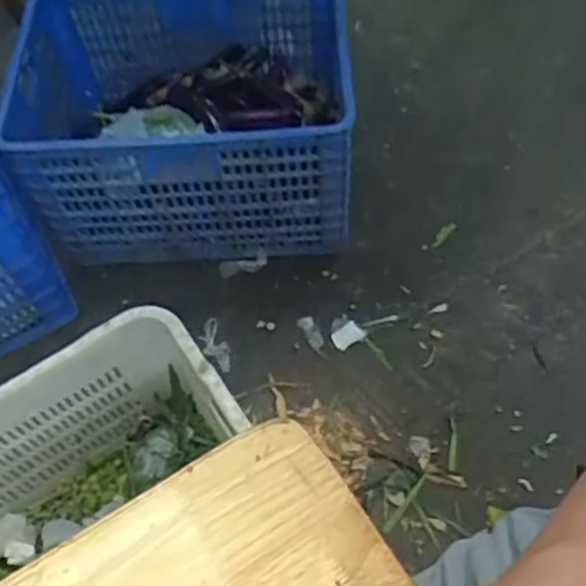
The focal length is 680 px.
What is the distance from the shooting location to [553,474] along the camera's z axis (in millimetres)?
1121

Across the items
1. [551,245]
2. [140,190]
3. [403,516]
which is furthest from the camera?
[551,245]

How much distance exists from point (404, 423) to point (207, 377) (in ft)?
1.372

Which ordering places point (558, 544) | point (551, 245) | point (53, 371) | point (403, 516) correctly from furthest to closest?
point (551, 245)
point (403, 516)
point (53, 371)
point (558, 544)

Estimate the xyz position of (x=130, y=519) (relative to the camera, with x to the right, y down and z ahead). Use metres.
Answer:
(-0.094, 0.131, 0.391)

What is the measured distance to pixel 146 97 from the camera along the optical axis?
61.07 inches

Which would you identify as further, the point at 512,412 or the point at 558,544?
the point at 512,412

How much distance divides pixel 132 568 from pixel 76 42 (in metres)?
1.311

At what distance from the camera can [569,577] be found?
0.326 metres

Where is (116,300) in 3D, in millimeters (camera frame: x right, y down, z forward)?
(-357, 16, 1369)

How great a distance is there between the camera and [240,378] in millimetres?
1263

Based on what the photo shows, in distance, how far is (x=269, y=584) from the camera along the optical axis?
372 mm

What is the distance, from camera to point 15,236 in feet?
3.640

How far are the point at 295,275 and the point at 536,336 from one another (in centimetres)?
47.4

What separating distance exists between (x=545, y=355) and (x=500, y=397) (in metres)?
0.122

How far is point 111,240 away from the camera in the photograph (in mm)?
1345

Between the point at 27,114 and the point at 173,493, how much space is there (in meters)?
1.016

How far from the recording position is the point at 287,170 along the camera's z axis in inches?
46.25

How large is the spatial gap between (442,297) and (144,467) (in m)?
0.655

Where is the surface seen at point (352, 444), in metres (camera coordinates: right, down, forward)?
(0.102, 0.261, 1.163)

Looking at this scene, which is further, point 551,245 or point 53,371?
point 551,245

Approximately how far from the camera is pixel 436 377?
121.5 cm

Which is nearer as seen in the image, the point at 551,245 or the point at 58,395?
the point at 58,395
